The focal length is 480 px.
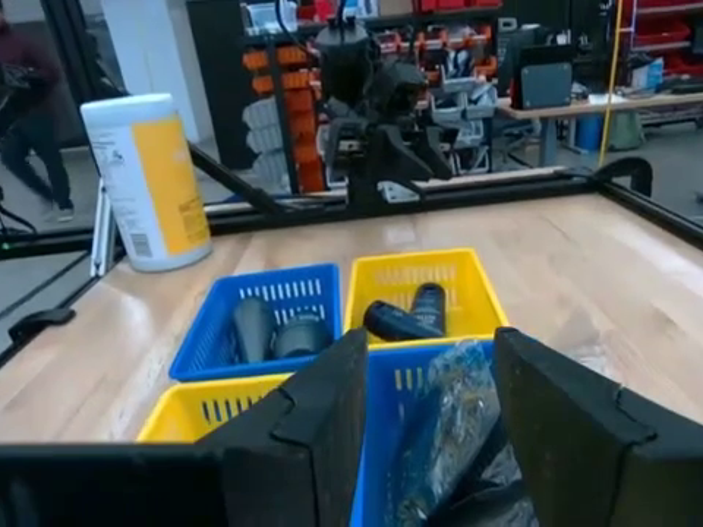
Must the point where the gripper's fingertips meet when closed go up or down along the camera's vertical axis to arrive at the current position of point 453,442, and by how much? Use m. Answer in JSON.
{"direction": "down", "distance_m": 0.059}

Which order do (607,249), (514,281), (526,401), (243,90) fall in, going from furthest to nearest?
(243,90), (607,249), (514,281), (526,401)

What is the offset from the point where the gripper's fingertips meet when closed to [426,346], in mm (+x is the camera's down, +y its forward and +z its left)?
(33, 192, -30)

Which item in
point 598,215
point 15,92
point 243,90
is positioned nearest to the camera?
point 598,215

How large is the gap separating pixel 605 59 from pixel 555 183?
1.975m

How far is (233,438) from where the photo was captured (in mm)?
60

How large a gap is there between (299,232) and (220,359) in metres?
0.349

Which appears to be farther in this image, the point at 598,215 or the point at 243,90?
the point at 243,90

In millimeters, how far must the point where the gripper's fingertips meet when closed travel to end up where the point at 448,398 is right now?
128

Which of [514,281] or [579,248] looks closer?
[514,281]

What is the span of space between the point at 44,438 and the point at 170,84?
5.166 m

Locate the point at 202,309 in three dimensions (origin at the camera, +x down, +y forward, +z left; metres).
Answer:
(0.037, 0.392, 0.119)

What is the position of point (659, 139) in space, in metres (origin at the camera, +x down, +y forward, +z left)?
(-1.200, 4.383, -2.987)

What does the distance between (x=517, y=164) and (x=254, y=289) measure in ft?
11.833

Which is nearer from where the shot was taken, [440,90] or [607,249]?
[607,249]

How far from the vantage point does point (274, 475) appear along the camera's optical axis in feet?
0.149

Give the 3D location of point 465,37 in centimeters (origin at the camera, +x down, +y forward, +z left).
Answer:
(-100.9, 208.7, -50.9)

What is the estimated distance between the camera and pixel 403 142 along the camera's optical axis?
52.2 centimetres

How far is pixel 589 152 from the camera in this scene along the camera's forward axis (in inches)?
155.89

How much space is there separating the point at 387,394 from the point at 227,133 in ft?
13.861

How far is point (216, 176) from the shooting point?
70.6 cm

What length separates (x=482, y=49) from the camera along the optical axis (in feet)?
6.986

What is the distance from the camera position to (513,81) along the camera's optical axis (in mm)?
2120

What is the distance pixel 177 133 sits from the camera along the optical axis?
604 mm

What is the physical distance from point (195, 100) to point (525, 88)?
12.726 feet

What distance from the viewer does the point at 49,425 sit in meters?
0.372

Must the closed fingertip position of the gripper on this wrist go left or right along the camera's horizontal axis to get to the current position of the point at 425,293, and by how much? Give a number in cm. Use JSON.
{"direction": "right", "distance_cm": 4.9}
